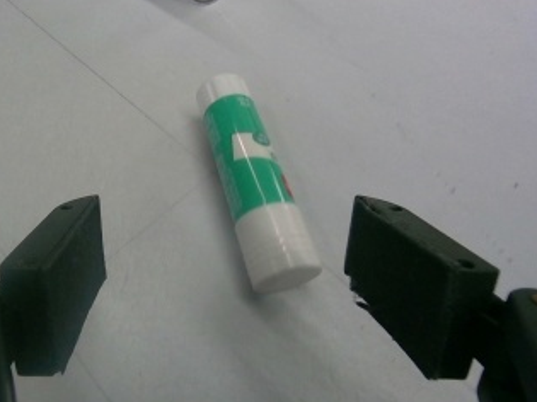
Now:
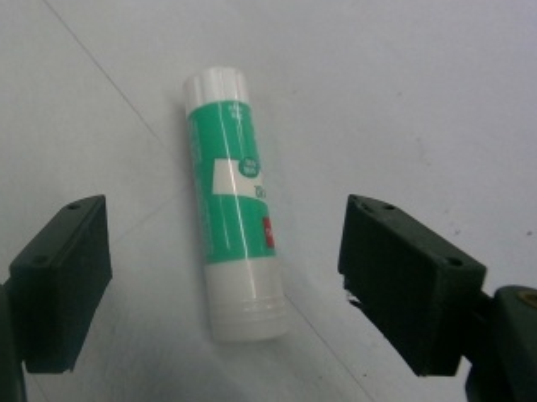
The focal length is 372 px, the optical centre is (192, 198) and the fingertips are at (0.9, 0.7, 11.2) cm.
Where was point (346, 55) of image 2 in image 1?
[324, 72]
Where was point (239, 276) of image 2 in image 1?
[263, 219]
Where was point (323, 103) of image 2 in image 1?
[312, 106]
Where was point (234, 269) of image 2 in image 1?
[258, 214]
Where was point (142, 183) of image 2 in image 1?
[167, 177]
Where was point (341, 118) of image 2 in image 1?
[330, 115]
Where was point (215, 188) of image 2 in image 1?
[236, 155]
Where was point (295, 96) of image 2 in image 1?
[289, 103]
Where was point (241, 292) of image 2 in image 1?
[268, 230]
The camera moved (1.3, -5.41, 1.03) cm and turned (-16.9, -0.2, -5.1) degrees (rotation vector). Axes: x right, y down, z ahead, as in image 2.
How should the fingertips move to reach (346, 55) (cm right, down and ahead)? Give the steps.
In image 1: (324, 72)
Lens distortion: small
Corrected for the turn = (324, 72) rotated by (16.9, 0.2, 5.1) degrees = (364, -53)
Shift in y = -53 - 55 = -108 px
Pixels from centre = -53 - 198 = -251 px
Depth = (focal length * move down - pixels from centre * move ahead) / shift = (372 * (-5.41) - (-251) * 1.03) / (-108) = (-2012.52 - (-258.53)) / (-108) = -1753.99 / (-108) = 16.2 cm
Right of the camera = (x - centre x) * depth / focal length = (346 - 192) * 16.2 / 372 = 6.7 cm
Down from the camera = (y - centre y) * depth / focal length = (55 - 198) * 16.2 / 372 = -6.2 cm
Offset = (right, down, depth) - fingertips = (6.7, -6.2, 16.2) - (0.9, 0.7, 11.2) = (5.8, -6.9, 5.0) cm
Between the fingers? no
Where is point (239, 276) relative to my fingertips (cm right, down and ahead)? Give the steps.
In image 1: (263, 219)
Lens distortion: small
Corrected for the turn = (263, 219) rotated by (16.9, 0.2, 5.1) degrees = (269, 114)
Shift in y = 114 - 276 = -162 px
Pixels from centre = 114 - 198 = -84 px
Depth = (focal length * move down - pixels from centre * move ahead) / shift = (372 * (-5.41) - (-84) * 1.03) / (-162) = (-2012.52 - (-86.52)) / (-162) = -1926 / (-162) = 11.9 cm
Right of the camera = (x - centre x) * depth / focal length = (239 - 192) * 11.9 / 372 = 1.5 cm
Down from the camera = (y - centre y) * depth / focal length = (276 - 198) * 11.9 / 372 = 2.5 cm
Offset = (right, down, depth) - fingertips = (1.5, 2.5, 11.9) - (0.9, 0.7, 11.2) = (0.6, 1.8, 0.7) cm
Between the fingers? no
